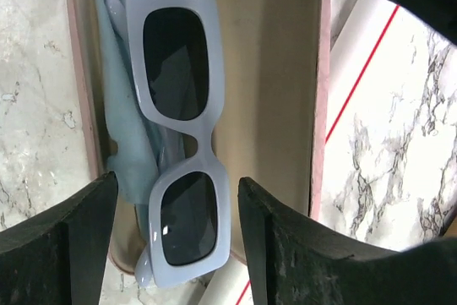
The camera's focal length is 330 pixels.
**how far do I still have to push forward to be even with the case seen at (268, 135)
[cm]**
2.1cm.

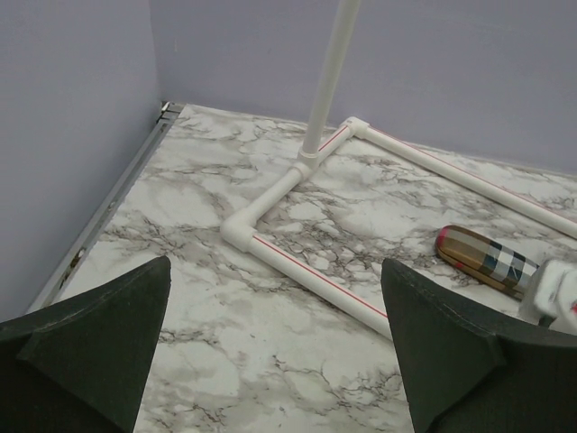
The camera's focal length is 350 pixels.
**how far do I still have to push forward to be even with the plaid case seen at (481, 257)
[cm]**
19.2cm.

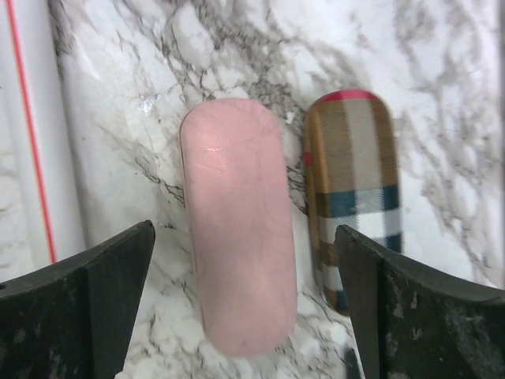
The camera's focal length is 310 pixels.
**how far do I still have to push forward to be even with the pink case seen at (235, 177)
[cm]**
4.0cm.

